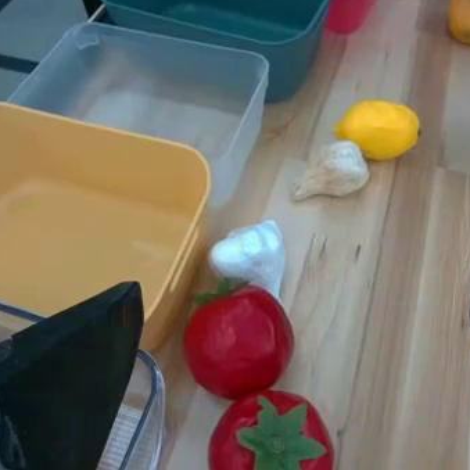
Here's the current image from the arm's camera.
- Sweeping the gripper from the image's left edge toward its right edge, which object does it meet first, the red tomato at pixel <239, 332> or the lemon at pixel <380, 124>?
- the red tomato
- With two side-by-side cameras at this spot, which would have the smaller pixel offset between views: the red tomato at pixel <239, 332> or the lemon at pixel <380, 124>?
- the lemon
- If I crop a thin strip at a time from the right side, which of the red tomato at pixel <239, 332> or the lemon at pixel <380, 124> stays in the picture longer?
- the red tomato
